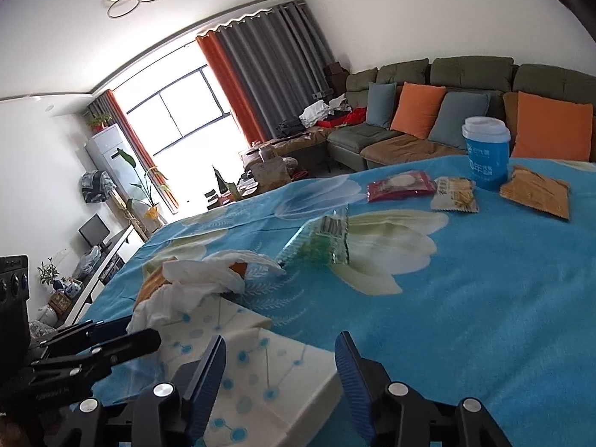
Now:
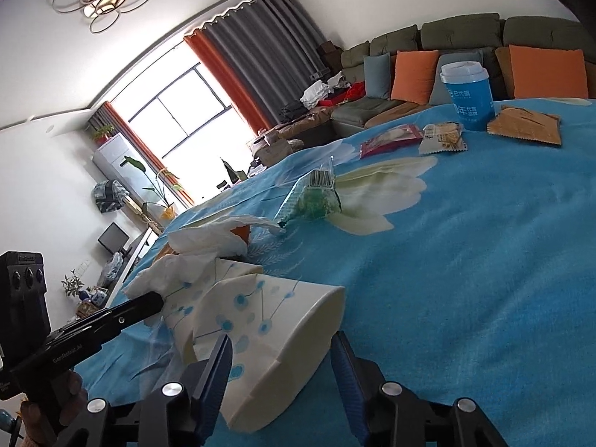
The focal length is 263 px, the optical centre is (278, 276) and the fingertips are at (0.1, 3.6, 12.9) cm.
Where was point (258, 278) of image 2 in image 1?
[261, 333]
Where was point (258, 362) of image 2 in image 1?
[264, 431]
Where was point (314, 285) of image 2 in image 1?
[324, 353]
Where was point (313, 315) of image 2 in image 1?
[324, 392]
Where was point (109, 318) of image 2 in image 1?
[101, 357]
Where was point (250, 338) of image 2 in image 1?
[253, 401]
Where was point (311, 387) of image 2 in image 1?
out of view
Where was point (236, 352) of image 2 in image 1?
[238, 410]
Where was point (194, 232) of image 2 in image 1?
[191, 265]
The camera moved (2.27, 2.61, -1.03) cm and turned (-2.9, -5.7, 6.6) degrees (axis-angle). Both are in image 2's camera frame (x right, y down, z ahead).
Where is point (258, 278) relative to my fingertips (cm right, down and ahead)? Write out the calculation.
Match in image 1: (261, 333)
Lens distortion: small
With the camera's turn undone = (261, 333) rotated by (2.9, 5.7, -6.6) degrees = (293, 319)
Shift in y = 319 - 278 = 41 px
Pixels from centre = 319 - 276 = 43 px
Depth = (focal length * move down - pixels from centre * move ahead) / shift = (263 * 2.61 - 43 * (-1.03)) / 41 = (686.43 - (-44.29)) / 41 = 730.72 / 41 = 17.8 cm
Right of the camera = (x - centre x) * depth / focal length = (258 - 278) * 17.8 / 263 = -1.4 cm
Down from the camera = (y - centre y) * depth / focal length = (278 - 276) * 17.8 / 263 = 0.1 cm
From the fingertips = (right, down, depth) - fingertips = (-1.4, 0.1, 17.8) - (0.1, 3.6, 12.9) = (-1.5, -3.5, 4.9) cm
Between the fingers? no
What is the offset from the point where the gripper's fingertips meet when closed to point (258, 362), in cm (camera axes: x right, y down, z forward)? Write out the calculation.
Match in image 1: (264, 431)
Lens distortion: too large to triangulate
Estimated depth ≈ 12.3 cm
Right of the camera ≈ -1.0 cm
Down from the camera ≈ 4.2 cm
From the fingertips = (right, down, depth) - fingertips = (-1.0, 4.2, 12.3) - (0.1, 3.6, 12.9) = (-1.1, 0.6, -0.6) cm
Between the fingers? yes
